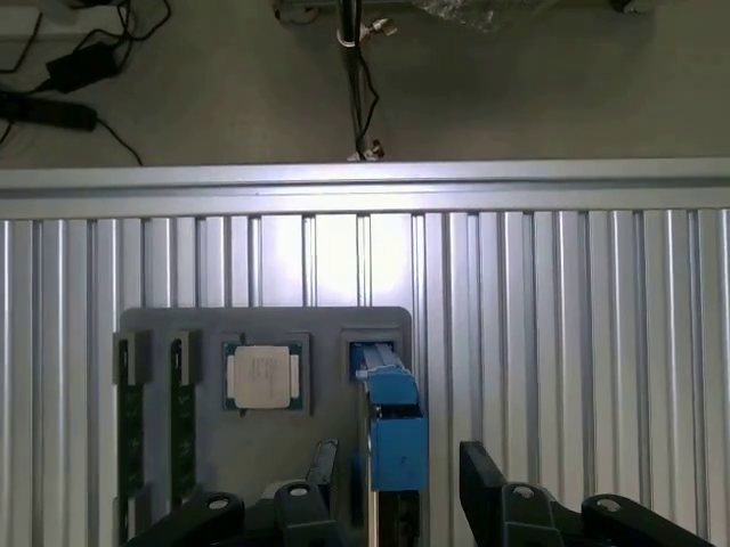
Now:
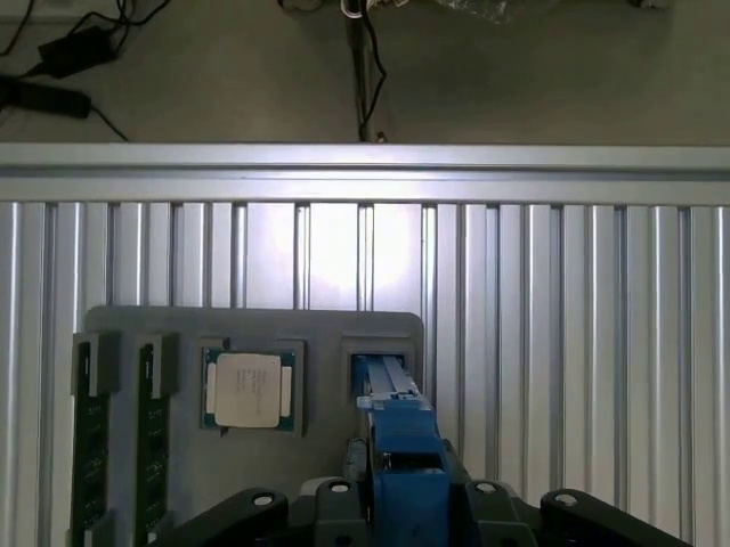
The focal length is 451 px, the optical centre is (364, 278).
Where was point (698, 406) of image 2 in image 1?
[655, 383]
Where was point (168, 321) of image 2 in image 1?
[193, 320]
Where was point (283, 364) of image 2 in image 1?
[291, 353]
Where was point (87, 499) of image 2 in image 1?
[129, 473]
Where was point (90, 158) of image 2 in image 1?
[122, 179]
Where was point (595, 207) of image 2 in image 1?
[563, 213]
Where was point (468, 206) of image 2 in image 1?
[452, 214]
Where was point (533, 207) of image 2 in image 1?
[508, 214]
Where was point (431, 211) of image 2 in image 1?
[420, 219]
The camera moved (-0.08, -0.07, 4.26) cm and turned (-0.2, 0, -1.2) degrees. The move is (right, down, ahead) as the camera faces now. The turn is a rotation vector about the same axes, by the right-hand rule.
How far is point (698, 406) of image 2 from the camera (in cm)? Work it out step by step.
Match in image 1: (655, 383)
Lens distortion: small
Without the rotation = (655, 383) rotated by (0.2, 0, 1.2) degrees = (653, 387)
Disparity in x = 653 − 698 = -45 px
Pixels from centre = 653 − 364 = 289 px
Depth = (focal length × move right − pixels from centre × move ahead) / disparity = (451 × (-0.08) − 289 × 4.26) / (-45) = (-36.08 − 1231.14) / (-45) = -1267.22 / (-45) = 28.2 cm
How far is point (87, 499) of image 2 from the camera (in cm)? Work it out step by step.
Match in image 1: (129, 473)
Lens distortion: small
Without the rotation = (129, 473) rotated by (0.2, 0, 1.2) degrees = (125, 466)
Disparity in x = 125 − 87 = 38 px
Pixels from centre = 125 − 364 = -239 px
Depth = (focal length × move right − pixels from centre × move ahead) / disparity = (451 × (-0.08) − (-239) × 4.26) / 38 = (-36.08 − (-1018.14)) / 38 = 982.06 / 38 = 25.8 cm
